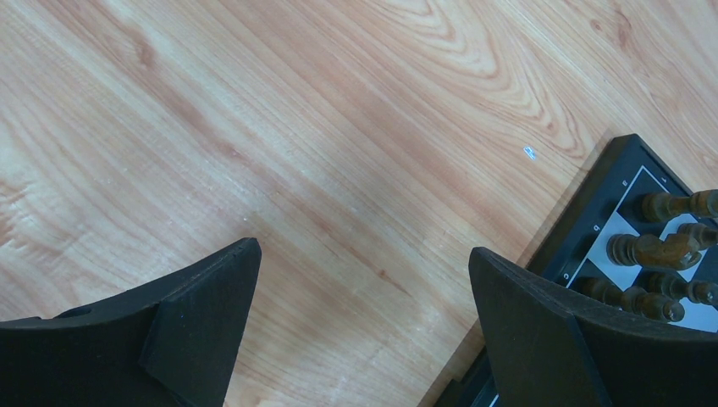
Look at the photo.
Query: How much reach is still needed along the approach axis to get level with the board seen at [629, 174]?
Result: 0.062 m
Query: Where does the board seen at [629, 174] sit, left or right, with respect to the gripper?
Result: Right
